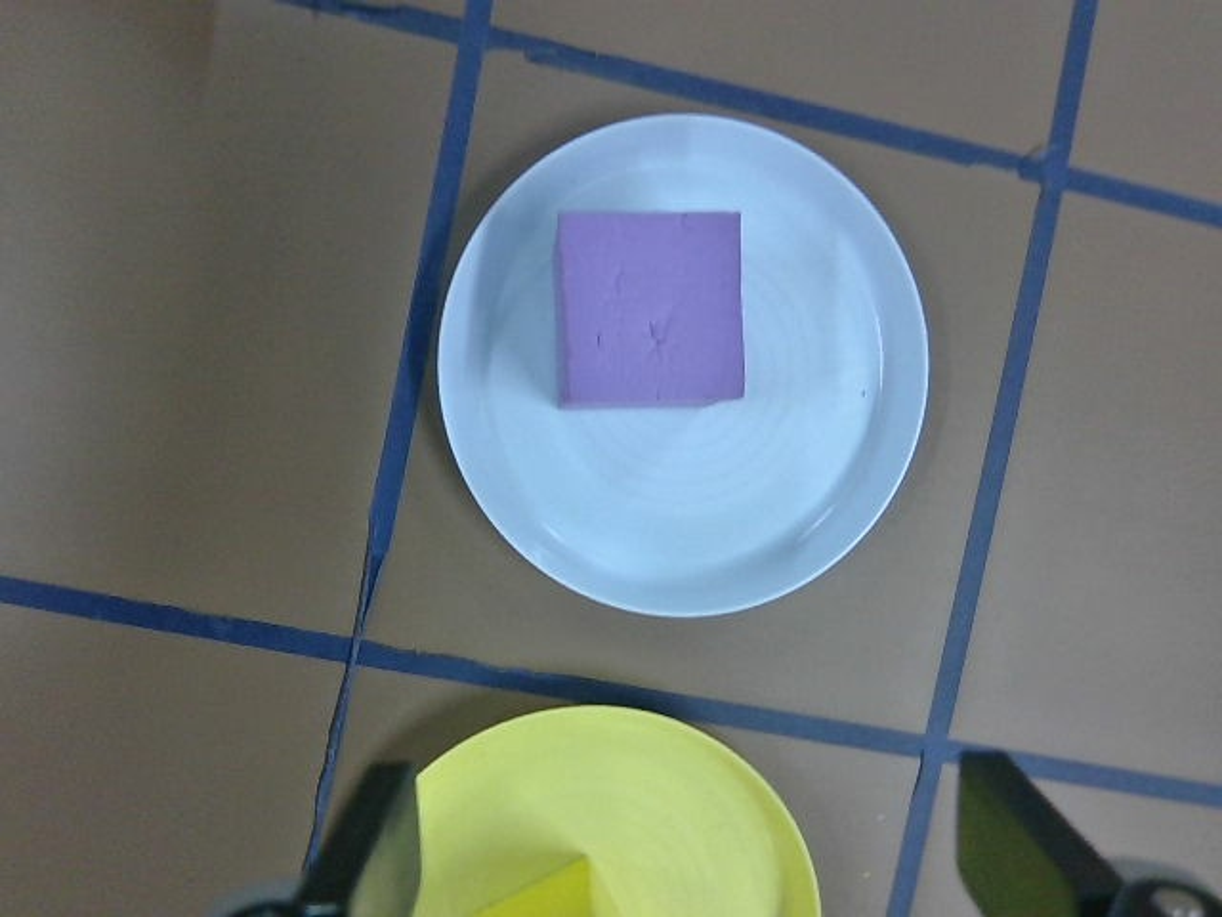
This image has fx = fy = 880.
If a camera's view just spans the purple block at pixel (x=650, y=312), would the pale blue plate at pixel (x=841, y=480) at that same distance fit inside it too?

No.

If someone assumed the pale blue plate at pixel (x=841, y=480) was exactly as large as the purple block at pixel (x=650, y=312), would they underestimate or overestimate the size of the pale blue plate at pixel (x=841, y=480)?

Underestimate.

